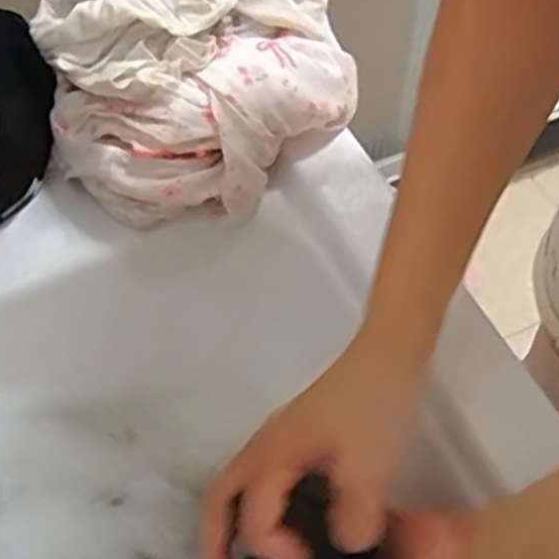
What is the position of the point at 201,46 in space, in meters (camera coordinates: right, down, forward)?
(-0.051, -0.152, 0.505)

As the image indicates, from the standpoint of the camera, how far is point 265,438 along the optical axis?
404mm

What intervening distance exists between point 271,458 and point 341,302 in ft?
0.594

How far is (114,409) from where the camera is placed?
1.768 ft

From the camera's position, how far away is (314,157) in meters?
0.559

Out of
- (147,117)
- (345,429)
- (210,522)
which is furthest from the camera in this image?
(147,117)

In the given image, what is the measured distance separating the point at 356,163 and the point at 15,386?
281mm

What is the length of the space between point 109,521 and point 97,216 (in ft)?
0.676

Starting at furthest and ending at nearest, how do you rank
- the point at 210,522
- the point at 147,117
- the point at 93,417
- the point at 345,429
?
the point at 93,417, the point at 147,117, the point at 210,522, the point at 345,429

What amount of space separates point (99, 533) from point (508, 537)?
0.261 metres

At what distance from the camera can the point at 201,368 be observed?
21.52 inches

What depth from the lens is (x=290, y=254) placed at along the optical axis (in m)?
0.558

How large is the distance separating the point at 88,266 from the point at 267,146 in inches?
5.88

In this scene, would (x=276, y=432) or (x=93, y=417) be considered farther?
(x=93, y=417)

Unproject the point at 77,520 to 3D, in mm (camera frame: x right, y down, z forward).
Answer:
(-130, 155, 512)

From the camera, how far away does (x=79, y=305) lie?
539 millimetres

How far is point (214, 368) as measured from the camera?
546mm

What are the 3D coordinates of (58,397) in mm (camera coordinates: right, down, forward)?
(-150, 79, 535)

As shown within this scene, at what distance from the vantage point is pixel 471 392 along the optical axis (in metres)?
0.440

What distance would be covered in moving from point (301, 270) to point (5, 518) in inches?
9.95

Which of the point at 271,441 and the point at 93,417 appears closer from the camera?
the point at 271,441

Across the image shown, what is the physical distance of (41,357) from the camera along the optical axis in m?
0.533

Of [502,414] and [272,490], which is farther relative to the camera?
[502,414]
